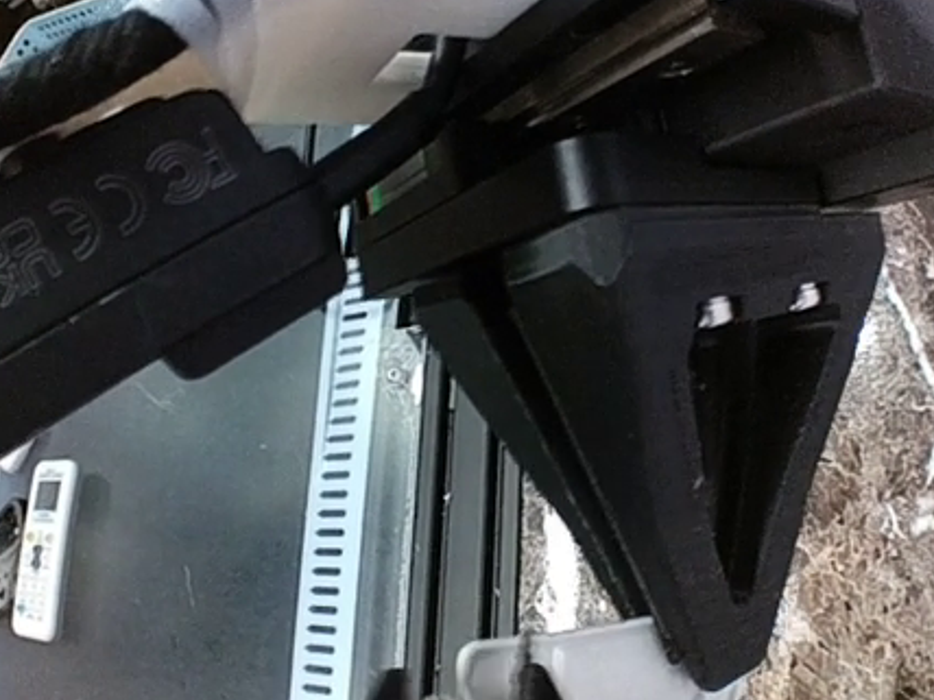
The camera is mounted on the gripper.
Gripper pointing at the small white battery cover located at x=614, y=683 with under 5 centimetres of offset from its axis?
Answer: yep
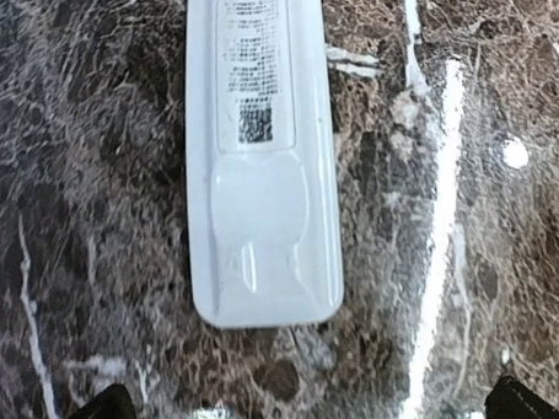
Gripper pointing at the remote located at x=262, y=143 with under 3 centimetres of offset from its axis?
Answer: nope
